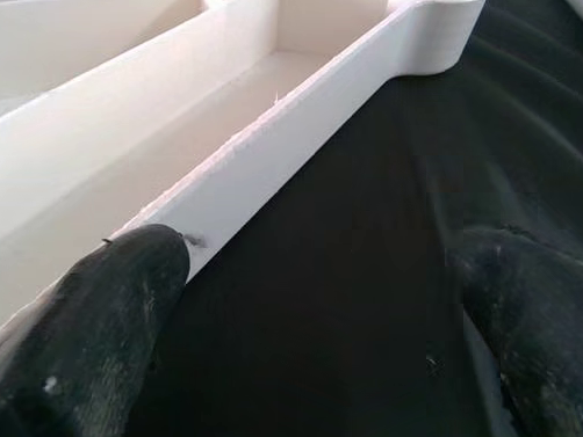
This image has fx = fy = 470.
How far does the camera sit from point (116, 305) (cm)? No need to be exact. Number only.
7

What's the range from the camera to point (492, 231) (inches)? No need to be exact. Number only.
4

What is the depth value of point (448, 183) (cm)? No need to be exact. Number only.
17

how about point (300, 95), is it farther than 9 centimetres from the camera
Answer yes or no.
Yes

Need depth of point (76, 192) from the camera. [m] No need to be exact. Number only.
0.14

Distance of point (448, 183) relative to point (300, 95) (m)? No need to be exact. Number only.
0.08

